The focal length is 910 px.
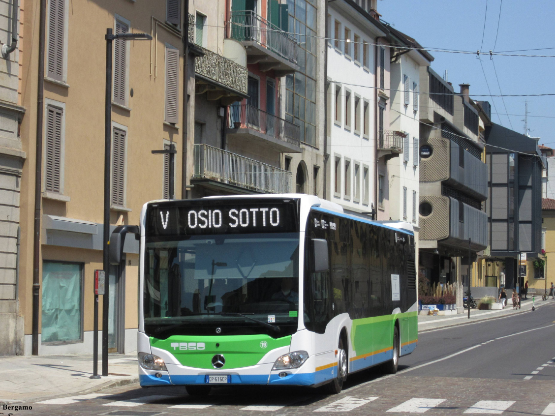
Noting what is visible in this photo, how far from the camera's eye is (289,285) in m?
13.2

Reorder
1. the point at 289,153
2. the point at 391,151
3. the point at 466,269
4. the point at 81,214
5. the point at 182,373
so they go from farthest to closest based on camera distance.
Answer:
the point at 466,269, the point at 391,151, the point at 289,153, the point at 81,214, the point at 182,373

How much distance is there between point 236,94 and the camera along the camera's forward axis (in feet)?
105

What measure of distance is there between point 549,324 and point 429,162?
18.6 meters

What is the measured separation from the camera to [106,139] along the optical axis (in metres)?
17.6

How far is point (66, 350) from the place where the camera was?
863 inches

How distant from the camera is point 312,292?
1338 cm

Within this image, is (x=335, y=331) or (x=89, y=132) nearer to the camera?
(x=335, y=331)

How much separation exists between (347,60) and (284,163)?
34.3ft

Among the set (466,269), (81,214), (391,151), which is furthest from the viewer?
(466,269)

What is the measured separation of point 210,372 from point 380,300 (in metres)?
5.67

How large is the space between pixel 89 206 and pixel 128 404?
421 inches

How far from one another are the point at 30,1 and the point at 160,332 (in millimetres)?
10796

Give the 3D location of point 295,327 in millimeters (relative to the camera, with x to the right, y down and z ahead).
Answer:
(265, 1714, 13054)

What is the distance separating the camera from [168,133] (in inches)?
1119

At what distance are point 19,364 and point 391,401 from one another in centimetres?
817

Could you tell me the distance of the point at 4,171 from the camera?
65.2 ft

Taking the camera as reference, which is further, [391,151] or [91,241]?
[391,151]

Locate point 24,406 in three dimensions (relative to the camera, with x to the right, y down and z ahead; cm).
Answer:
(-359, 283, 1292)

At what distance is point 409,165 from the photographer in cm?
5869

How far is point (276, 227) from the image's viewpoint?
44.0 ft

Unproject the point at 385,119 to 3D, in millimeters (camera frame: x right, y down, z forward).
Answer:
(6557, -5367, 54860)

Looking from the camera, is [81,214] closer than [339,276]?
No
